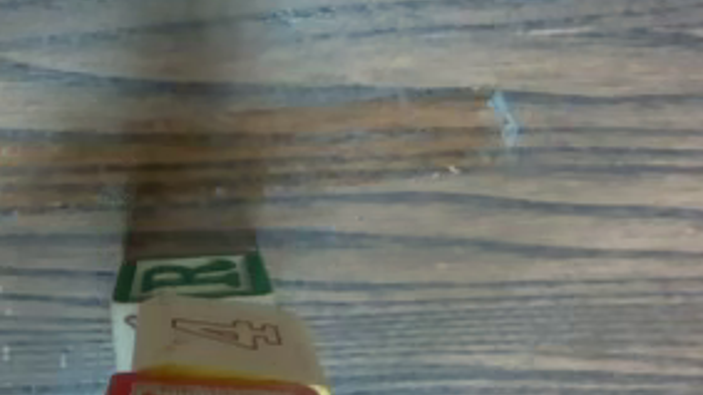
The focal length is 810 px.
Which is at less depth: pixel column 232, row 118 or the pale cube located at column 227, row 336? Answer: The pale cube located at column 227, row 336.
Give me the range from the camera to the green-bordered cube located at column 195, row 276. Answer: 15.9 cm.
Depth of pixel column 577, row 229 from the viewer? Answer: 18.7 cm.
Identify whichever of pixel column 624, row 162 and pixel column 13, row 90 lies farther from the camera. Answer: Pixel column 624, row 162.
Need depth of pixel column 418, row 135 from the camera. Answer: 17.6 cm.
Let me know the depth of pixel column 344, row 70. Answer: 17.0 cm.
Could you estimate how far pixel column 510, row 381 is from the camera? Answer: 19.2 cm.
